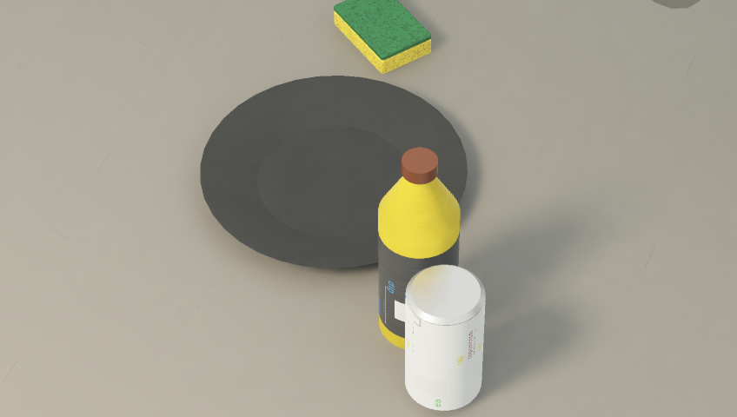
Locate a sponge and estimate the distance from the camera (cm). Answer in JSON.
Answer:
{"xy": [382, 31], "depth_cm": 224.9}

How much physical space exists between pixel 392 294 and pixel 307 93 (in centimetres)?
31.4

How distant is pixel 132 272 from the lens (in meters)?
2.07

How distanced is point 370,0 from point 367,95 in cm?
12.5

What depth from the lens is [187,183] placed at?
2146 mm

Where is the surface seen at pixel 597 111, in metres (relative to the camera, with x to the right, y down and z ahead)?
(0.220, -0.093, 2.207)

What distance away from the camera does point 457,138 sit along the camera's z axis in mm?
2156

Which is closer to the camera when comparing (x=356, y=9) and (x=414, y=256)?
(x=414, y=256)

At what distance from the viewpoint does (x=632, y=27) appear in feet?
7.51

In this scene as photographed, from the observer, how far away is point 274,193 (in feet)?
6.99

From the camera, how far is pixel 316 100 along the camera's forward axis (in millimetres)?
2202

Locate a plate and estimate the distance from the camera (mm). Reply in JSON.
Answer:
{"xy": [321, 166], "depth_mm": 2154}

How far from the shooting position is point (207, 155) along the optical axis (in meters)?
2.14

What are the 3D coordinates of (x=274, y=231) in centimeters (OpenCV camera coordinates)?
(-8.6, 2.1, 209.1)

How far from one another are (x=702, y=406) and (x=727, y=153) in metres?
0.31

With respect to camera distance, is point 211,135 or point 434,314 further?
point 211,135

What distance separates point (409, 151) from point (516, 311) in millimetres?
225

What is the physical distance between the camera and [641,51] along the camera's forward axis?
2.26 m

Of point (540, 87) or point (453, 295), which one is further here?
point (540, 87)
